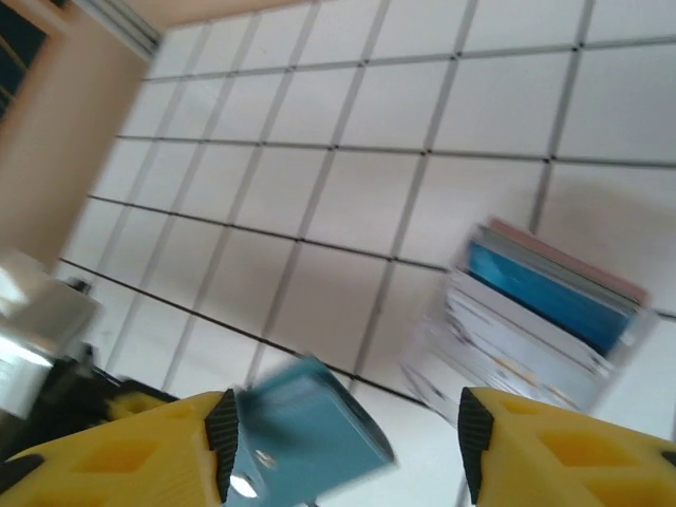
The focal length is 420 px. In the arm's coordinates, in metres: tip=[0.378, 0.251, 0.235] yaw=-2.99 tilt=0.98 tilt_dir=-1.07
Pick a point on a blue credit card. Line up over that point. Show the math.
Blue credit card: at (595, 322)
Spot straight below the gripper: (503, 434)
Gap right in the image ≈ 0.062 m
Gap up in the image ≈ 0.046 m
Image right, in the arm's axes = (cos(yaw), sin(yaw)) = (cos(-2.99), sin(-2.99)) = (-0.989, -0.151)
Image up, in the arm's axes = (-sin(yaw), cos(yaw)) = (0.151, -0.989)
Move = gap right * image right + gap up * image up = 0.062 * (-0.989, -0.151) + 0.046 * (0.151, -0.989) = (-0.054, -0.055) m
Target = tip + move = (0.378, 0.251) + (-0.054, -0.055) = (0.324, 0.196) m
Distance to move = sqrt((-0.054)^2 + (-0.055)^2) = 0.077 m
Lined up already (within 0.02 m)? 0.077 >= 0.02, so no
